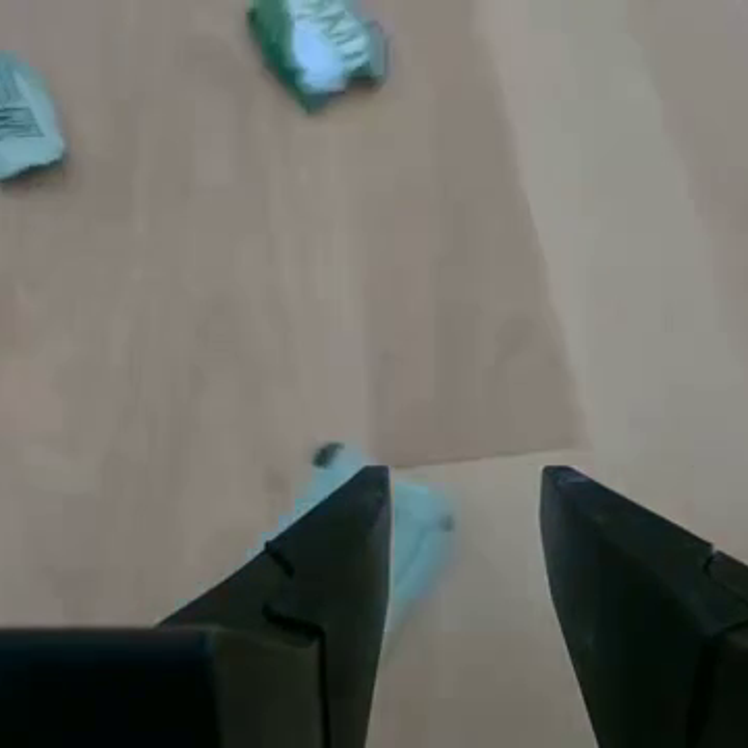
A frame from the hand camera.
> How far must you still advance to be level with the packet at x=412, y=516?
26 millimeters
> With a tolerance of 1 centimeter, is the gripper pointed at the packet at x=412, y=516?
No
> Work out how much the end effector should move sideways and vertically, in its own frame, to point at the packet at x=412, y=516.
Left by 8 millimeters; down by 22 millimeters
